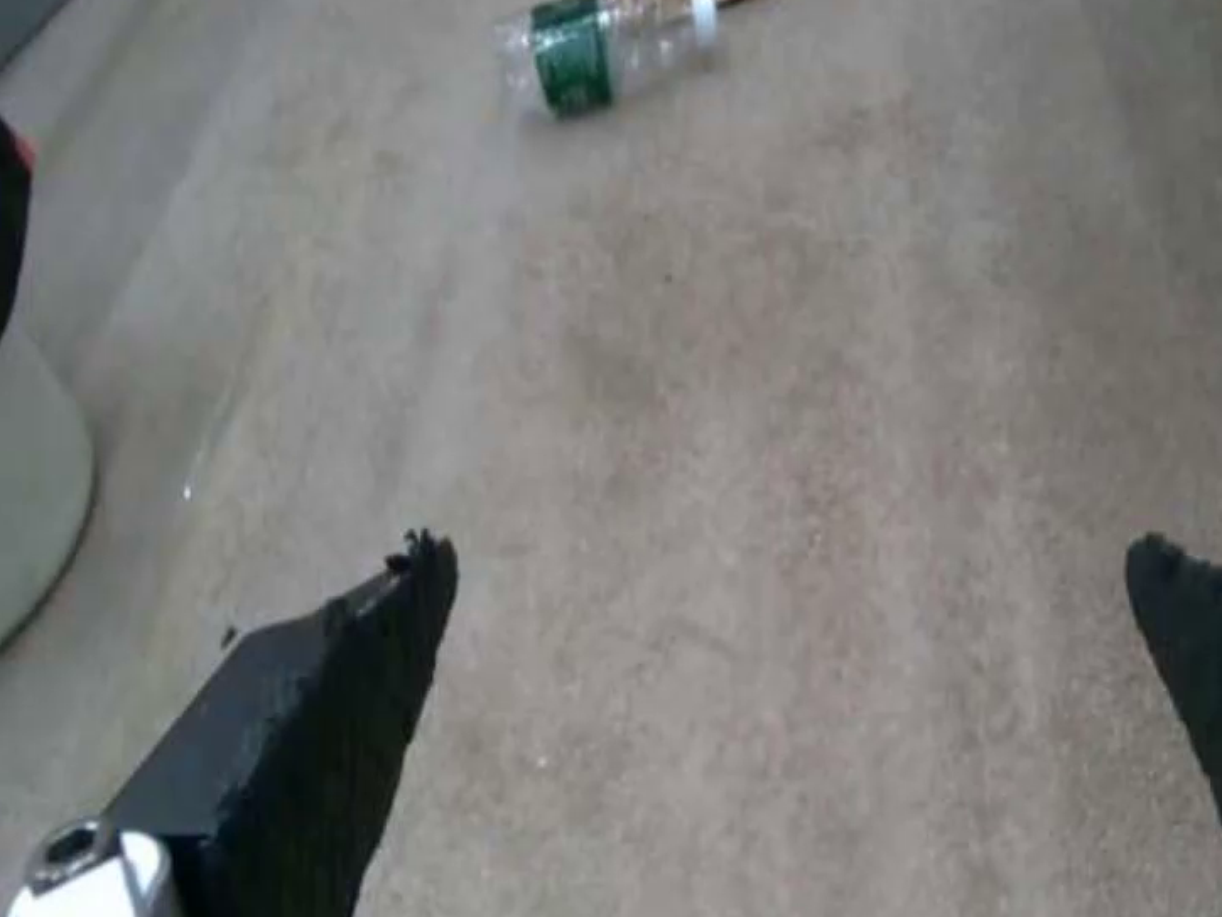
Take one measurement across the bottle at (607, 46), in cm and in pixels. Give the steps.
Actual size ≈ 17.5 cm
Edge pixels: (501, 74), (717, 19)
Size in pixels = √((717 - 501)² + (74 - 19)²) = 223 px
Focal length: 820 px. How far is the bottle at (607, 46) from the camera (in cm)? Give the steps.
Depth = focal length × actual size / size in pixels = 820 × 17.5 / 223 = 64.3 cm
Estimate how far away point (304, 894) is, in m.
0.080
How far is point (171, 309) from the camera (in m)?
0.657
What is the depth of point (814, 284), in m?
0.535
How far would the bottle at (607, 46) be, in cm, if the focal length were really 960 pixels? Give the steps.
Depth = focal length × actual size / size in pixels = 960 × 17.5 / 223 = 75.3 cm
